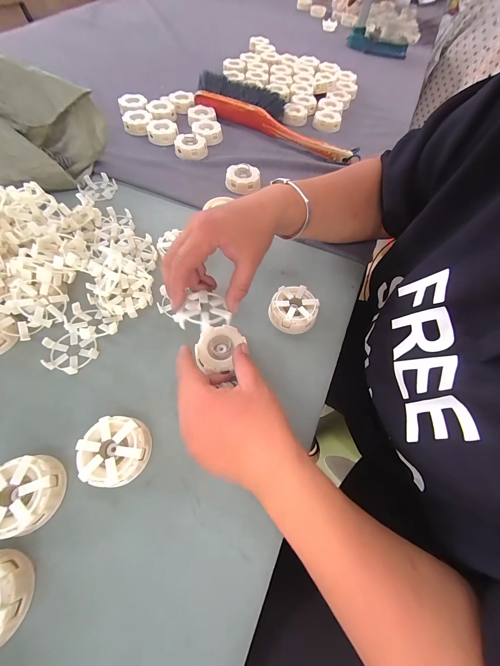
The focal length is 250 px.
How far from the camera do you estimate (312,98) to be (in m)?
0.608

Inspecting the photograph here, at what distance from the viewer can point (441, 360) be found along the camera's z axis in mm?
232

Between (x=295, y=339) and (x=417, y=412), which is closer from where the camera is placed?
(x=417, y=412)

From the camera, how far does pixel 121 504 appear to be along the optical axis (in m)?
0.236

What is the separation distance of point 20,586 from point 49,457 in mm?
92

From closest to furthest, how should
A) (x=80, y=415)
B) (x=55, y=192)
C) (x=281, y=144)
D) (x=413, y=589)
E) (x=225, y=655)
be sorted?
(x=413, y=589) → (x=225, y=655) → (x=80, y=415) → (x=55, y=192) → (x=281, y=144)

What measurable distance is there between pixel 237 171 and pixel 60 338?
38.7 centimetres

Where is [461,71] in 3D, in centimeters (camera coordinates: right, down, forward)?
(70.9, -87.5, 84.5)

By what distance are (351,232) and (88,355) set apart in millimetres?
382

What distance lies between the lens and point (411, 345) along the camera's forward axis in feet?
0.847

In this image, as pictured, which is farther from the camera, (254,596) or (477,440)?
(254,596)

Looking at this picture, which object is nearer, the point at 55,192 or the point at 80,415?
the point at 80,415

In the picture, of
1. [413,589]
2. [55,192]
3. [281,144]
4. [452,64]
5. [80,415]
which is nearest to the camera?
[413,589]

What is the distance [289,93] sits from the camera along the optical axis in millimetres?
618

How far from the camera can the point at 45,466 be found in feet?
0.761

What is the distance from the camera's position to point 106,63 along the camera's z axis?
850 millimetres

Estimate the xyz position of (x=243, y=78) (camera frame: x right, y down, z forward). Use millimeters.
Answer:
(-17, -646, 640)

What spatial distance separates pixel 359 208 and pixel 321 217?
2.65 inches

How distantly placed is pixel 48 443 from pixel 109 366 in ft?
0.303

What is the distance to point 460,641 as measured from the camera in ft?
0.529

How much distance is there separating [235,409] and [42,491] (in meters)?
0.186

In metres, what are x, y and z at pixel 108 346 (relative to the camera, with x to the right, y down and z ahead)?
(-0.172, 0.016, 0.306)

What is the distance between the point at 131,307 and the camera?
315 millimetres
